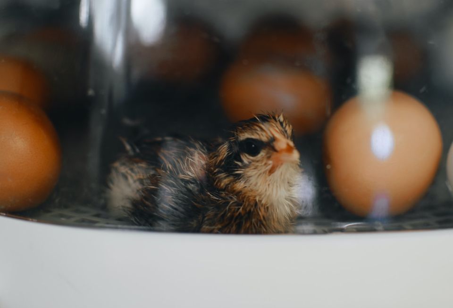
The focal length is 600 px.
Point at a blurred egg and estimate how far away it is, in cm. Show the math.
Location: (381, 155)
Edge pixels: (342, 205), (422, 104)
Span in the image = sqrt((422 - 342)^2 + (205 - 104)^2) = 129 px
Actual span ≈ 4.6 cm
Depth = focal length * actual span / span in the image = 600 * 4.6 / 129 = 21.4 cm
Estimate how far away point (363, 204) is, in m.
0.215
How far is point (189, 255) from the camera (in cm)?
20.4
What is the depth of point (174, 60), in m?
0.220
